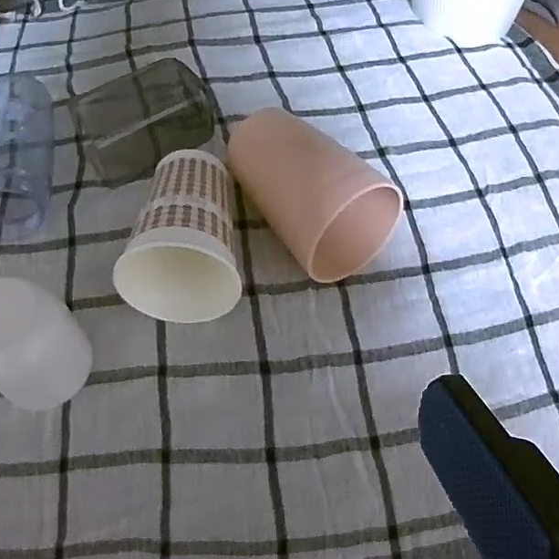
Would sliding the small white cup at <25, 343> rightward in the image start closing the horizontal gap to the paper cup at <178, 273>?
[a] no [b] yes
b
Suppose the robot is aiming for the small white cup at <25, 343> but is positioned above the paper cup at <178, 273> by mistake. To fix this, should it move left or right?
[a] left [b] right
a
